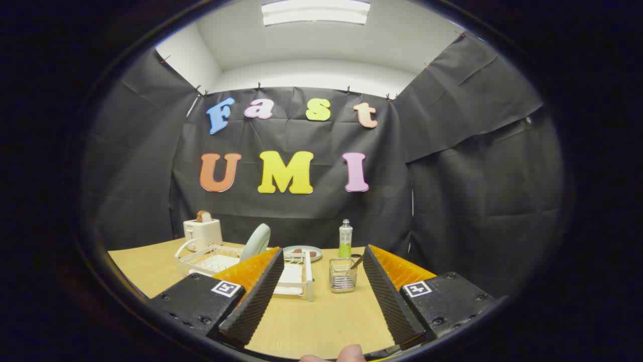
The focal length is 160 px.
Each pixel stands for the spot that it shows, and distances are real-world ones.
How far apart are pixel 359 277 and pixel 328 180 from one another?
2.368 ft

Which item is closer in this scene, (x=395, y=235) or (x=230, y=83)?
(x=395, y=235)

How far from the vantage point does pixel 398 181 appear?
42.27 inches

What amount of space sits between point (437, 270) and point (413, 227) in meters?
0.425

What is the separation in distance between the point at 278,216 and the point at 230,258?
0.462 meters

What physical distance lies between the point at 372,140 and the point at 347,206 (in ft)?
1.915

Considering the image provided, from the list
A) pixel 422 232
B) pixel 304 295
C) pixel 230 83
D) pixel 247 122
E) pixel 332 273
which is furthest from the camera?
pixel 230 83

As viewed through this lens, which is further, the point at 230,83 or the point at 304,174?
the point at 230,83

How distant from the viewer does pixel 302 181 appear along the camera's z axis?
1026 millimetres

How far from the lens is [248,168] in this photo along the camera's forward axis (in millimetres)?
974

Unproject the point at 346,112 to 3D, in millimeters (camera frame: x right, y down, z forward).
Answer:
(166, -668, 1173)

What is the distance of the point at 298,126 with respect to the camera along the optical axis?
3.577ft

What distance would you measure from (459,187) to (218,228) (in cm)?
130.2

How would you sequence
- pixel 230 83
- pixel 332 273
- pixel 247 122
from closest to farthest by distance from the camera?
pixel 332 273 < pixel 247 122 < pixel 230 83

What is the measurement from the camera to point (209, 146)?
935mm

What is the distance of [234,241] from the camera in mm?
862

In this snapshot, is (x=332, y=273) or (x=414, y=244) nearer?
(x=332, y=273)

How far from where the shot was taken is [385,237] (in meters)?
0.998

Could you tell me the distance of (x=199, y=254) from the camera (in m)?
0.465

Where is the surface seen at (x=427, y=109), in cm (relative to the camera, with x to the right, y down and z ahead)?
(70.8, -60.7, 84.4)

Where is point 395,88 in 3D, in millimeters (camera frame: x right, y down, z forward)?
(746, -1201, 1325)

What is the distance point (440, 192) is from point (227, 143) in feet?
4.791

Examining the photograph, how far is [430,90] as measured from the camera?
756mm
